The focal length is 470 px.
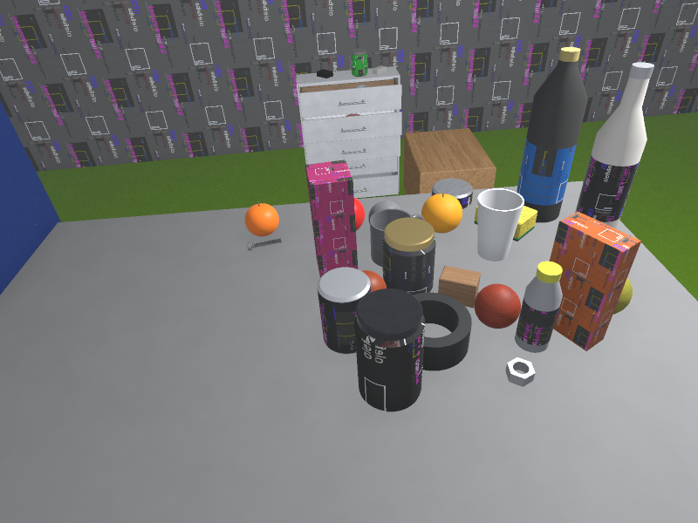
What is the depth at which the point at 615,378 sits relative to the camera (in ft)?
2.080

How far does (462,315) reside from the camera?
67.7cm

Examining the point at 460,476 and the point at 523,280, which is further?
the point at 523,280

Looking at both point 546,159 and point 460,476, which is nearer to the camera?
point 460,476

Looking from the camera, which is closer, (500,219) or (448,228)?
(500,219)

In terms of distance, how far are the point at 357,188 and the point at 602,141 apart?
2.018 m

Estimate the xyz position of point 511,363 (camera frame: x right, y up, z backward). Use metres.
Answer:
(0.220, -0.138, -0.643)

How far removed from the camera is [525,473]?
1.766 feet

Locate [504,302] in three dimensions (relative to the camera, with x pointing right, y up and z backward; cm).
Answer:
(22.2, -5.8, -67.7)

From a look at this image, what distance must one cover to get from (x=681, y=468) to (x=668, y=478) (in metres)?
0.023

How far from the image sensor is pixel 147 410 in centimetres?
63.6

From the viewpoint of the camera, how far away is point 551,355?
67.2cm

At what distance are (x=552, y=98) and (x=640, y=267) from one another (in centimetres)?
32.6

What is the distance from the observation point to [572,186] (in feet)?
3.411

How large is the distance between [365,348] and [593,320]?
324mm

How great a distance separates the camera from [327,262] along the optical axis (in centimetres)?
80.3

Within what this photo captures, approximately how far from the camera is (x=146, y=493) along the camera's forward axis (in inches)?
21.44
